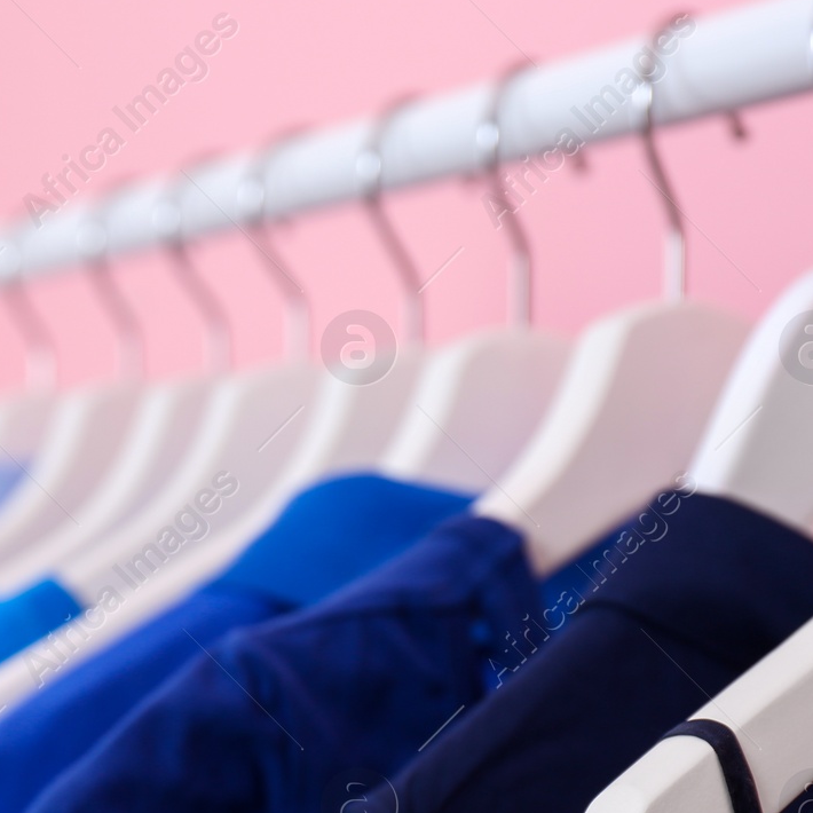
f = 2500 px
the white wooden hanger at column 776, row 693 or the hanger hook at column 658, row 168 nearer camera	the white wooden hanger
line length the hanger hook at column 658, row 168 to the white wooden hanger at column 776, row 693	0.223 m
